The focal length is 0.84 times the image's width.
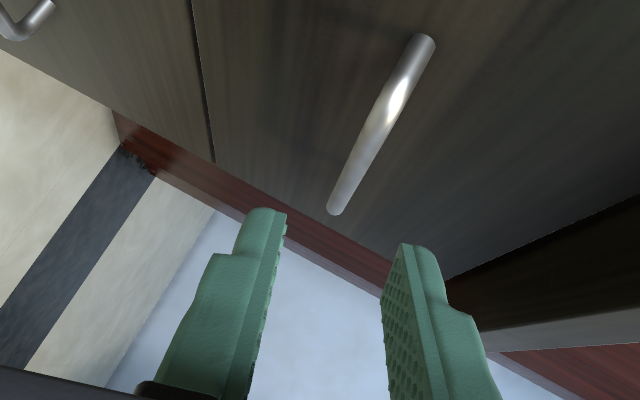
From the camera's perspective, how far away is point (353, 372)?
2.614 m

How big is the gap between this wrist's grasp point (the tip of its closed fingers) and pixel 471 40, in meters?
0.079

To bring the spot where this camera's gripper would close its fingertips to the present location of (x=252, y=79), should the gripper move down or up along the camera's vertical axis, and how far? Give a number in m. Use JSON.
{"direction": "up", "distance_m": 0.073}

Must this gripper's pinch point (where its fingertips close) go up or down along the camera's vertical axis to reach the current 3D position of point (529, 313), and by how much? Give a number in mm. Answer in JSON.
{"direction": "down", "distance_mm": 34}

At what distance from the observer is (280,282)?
2.699m

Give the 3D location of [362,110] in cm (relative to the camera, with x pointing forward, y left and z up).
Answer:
(23.2, -1.8, 3.9)

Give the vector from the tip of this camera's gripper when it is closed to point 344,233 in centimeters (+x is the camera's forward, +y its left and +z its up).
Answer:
(24.4, -1.4, -0.8)

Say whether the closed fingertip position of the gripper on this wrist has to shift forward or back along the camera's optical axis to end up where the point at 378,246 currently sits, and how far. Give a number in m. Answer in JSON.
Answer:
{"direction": "forward", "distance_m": 0.232}

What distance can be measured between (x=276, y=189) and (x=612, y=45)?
0.872ft

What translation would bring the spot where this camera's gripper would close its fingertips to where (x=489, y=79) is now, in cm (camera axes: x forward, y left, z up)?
(2.5, -5.1, 5.6)

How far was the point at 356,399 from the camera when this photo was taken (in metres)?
2.578

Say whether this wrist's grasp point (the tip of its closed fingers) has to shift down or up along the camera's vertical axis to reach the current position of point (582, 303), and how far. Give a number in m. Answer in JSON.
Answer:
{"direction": "down", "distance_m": 0.023}

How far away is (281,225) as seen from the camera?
0.456 feet

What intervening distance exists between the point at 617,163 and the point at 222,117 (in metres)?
0.209

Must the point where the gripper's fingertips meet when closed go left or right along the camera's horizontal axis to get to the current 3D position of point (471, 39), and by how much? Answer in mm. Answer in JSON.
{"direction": "right", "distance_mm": 42}

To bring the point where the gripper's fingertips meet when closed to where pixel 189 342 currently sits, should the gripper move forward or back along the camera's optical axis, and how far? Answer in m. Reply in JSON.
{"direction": "back", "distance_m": 0.061}

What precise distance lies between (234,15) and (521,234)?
0.545 feet

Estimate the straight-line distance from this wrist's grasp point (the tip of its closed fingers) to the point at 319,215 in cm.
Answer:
23.5

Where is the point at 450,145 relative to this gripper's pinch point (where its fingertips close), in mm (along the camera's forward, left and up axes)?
(71, -50, 39)

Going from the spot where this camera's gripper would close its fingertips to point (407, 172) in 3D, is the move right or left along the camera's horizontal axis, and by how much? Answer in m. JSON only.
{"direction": "right", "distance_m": 0.038}
